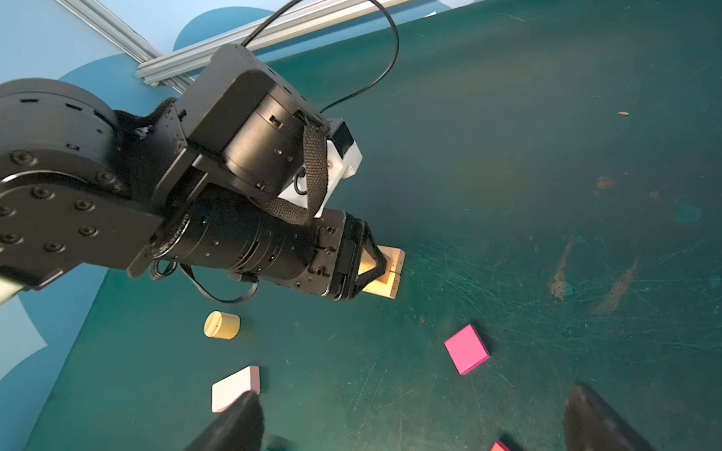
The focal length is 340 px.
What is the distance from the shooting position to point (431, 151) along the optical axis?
42.4 centimetres

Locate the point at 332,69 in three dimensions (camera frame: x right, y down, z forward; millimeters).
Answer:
(-45, -255, 600)

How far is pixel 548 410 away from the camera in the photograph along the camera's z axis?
269 mm

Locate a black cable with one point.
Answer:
(394, 27)

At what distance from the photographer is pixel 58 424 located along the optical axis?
62.2 cm

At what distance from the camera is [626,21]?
1.126 ft

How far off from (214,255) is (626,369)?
310 mm

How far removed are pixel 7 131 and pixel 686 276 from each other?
414mm

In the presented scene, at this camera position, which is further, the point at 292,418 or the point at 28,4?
the point at 28,4

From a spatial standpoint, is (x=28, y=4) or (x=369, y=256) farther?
(x=28, y=4)

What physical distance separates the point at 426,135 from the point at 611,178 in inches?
8.51

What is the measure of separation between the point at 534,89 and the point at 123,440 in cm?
69.1

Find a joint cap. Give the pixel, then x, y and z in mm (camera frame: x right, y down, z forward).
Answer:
(32,206), at (-133, -8, 161)

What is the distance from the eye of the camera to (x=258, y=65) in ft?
0.615

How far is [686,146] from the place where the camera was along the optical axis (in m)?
0.274

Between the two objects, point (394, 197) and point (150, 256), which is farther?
point (394, 197)

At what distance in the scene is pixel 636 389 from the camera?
242 millimetres

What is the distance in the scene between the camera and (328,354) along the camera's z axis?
0.401 meters

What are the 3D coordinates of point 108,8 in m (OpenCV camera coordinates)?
(-0.480, -0.392, 0.718)
